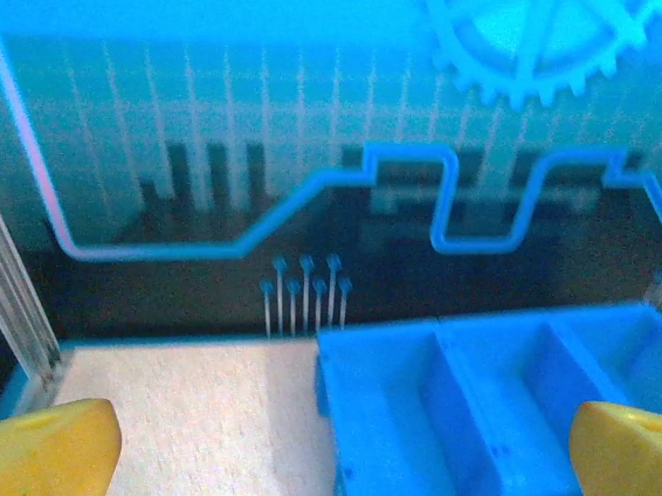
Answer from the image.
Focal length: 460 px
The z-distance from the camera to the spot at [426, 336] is 55.1 cm.
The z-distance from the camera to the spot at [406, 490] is 49.4 cm.
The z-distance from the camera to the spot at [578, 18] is 46.9 cm.
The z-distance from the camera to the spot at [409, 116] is 51.4 cm.
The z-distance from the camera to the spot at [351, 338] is 53.3 cm.
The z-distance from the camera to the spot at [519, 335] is 58.2 cm.
